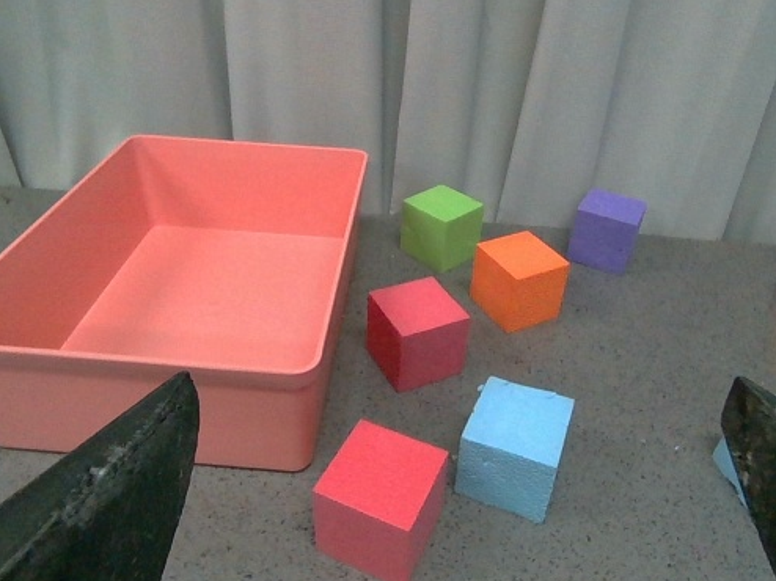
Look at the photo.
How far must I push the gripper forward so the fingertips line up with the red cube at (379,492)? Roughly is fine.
Roughly 16 centimeters

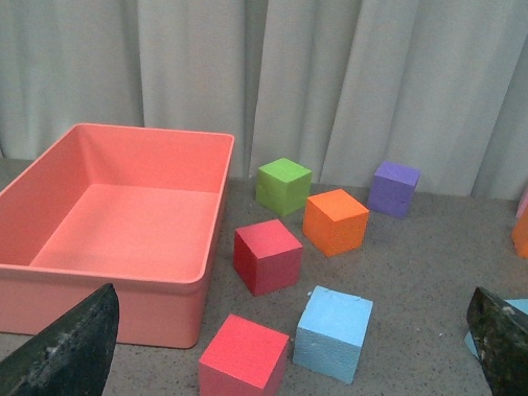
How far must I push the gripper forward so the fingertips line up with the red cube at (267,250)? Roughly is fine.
Roughly 31 centimeters

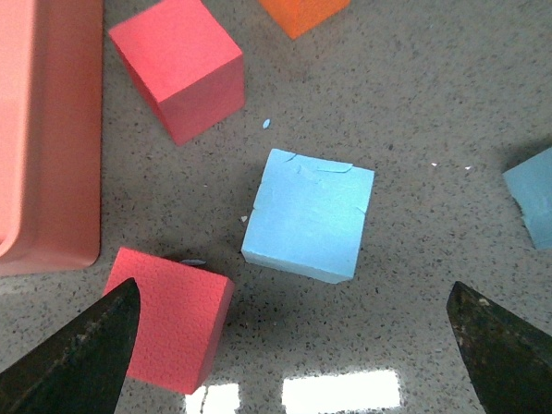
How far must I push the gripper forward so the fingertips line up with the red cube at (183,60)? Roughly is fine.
Roughly 16 centimeters

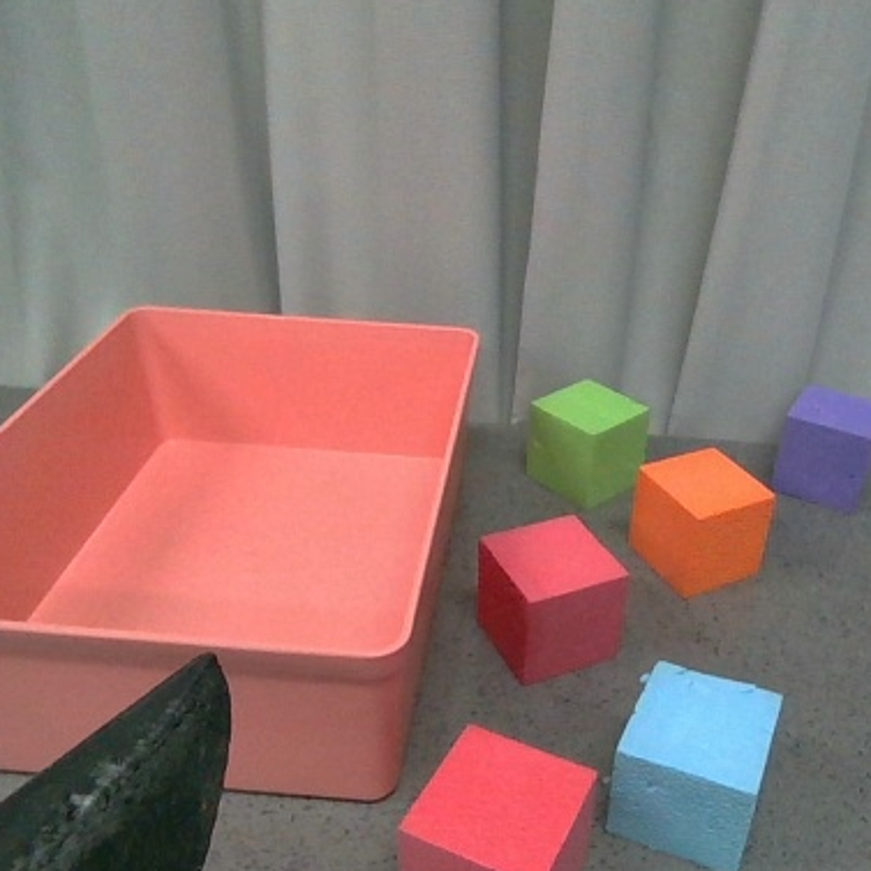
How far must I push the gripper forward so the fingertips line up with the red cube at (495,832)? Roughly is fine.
Roughly 16 centimeters

